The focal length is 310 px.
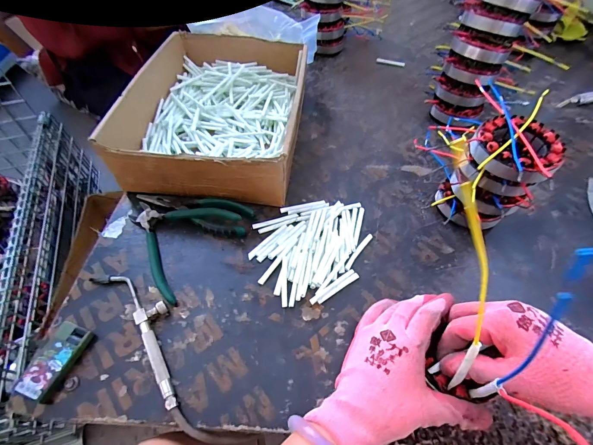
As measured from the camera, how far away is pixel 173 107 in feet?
1.641

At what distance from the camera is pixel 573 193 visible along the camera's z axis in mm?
458

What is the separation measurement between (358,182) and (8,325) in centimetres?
64.7

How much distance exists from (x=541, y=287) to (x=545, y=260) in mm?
39

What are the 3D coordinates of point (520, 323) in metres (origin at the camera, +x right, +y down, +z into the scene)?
(0.173, 0.078, 0.235)

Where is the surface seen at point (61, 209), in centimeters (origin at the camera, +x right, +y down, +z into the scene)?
(-61.1, -3.3, 79.3)

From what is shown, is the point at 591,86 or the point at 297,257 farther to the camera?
the point at 591,86

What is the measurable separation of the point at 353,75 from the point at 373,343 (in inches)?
22.15

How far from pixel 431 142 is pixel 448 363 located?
0.378 meters

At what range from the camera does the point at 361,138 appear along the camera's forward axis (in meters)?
0.516

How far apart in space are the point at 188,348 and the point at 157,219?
171 millimetres

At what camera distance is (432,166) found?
48.7cm

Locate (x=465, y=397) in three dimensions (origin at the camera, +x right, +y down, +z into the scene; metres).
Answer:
(0.148, 0.153, 0.267)

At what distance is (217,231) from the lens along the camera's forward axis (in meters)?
0.387

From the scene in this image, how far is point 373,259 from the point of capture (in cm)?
38.1

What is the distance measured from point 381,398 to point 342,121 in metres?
0.449

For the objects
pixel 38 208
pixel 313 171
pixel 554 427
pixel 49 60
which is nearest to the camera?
pixel 554 427

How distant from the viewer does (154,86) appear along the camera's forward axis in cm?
48.3

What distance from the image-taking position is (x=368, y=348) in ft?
0.912

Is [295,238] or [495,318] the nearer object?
[495,318]

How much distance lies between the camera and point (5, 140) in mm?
872

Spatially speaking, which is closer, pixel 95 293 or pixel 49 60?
pixel 95 293

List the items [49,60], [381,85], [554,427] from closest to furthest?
[554,427] → [381,85] → [49,60]
